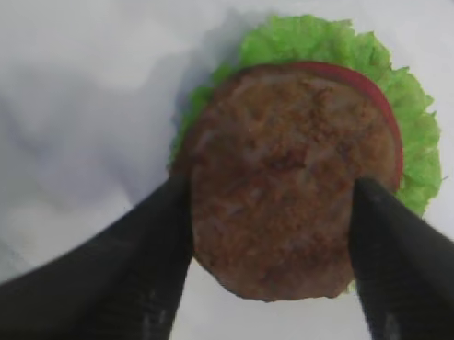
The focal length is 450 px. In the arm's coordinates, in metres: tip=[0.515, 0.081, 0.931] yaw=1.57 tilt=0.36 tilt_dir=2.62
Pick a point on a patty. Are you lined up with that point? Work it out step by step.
Patty: at (296, 189)
Spot straight below the gripper: (256, 211)
Gap right in the image ≈ 0.014 m
Gap up in the image ≈ 0.007 m
Image right, in the arm's axes = (cos(yaw), sin(yaw)) = (cos(1.57), sin(1.57)) = (0.001, 1.000)
Image up, in the arm's axes = (-sin(yaw), cos(yaw)) = (-1.000, 0.001)
Move = gap right × image right + gap up × image up = 0.014 × (0.001, 1.000) + 0.007 × (-1.000, 0.001) = (-0.007, 0.014) m
Goal = tip + move = (0.515, 0.081) + (-0.007, 0.014) = (0.508, 0.095) m
Distance to move = √((-0.007)² + 0.014²) = 0.016 m
Lined up (within 0.02 m)? 0.016 < 0.02, so yes
